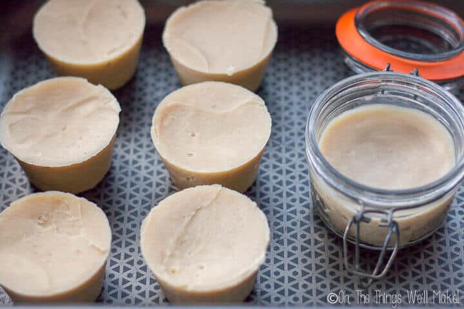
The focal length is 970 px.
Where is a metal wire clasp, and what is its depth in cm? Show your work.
Location: (384, 248)
Opposite edges: (366, 287), (378, 209)
Apparent span = sqrt((378 - 366)^2 + (287 - 209)^2) = 79 px
Actual span: about 4.2 cm
Distance from the camera = focal length * actual span / apparent span = 970 * 4.2 / 79 = 51.6 cm
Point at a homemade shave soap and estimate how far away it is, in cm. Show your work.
Location: (386, 165)
Opposite edges: (348, 111), (432, 228)
Apparent span = sqrt((432 - 348)^2 + (228 - 111)^2) = 144 px
Actual span: about 8.3 cm
Distance from the camera = focal length * actual span / apparent span = 970 * 8.3 / 144 = 55.9 cm
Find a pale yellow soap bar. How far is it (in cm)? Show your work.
Location: (205, 244)
Opposite edges: (142, 252), (268, 237)
Apparent span = sqrt((268 - 142)^2 + (252 - 237)^2) = 127 px
Actual span: about 7.0 cm
Distance from the camera = focal length * actual span / apparent span = 970 * 7.0 / 127 = 53.5 cm
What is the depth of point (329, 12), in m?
0.690
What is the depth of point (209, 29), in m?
0.642
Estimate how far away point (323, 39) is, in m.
0.684
